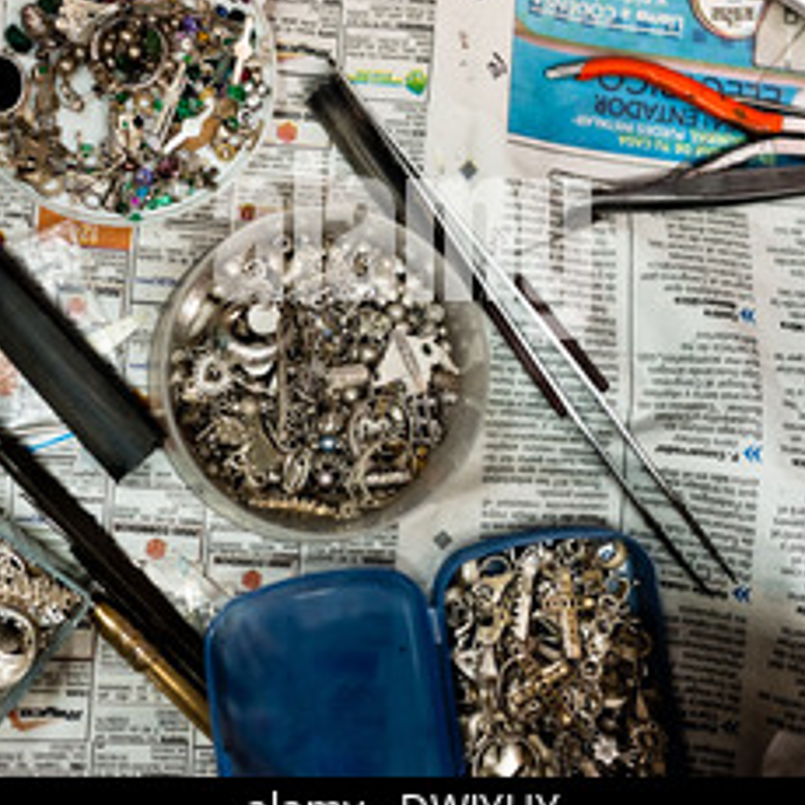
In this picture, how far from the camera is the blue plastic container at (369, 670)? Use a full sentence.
The camera sees the blue plastic container at (369, 670) at a depth of 48.9cm.

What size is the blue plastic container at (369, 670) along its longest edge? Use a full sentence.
The span of the blue plastic container at (369, 670) along its longest direction is 15.0cm.

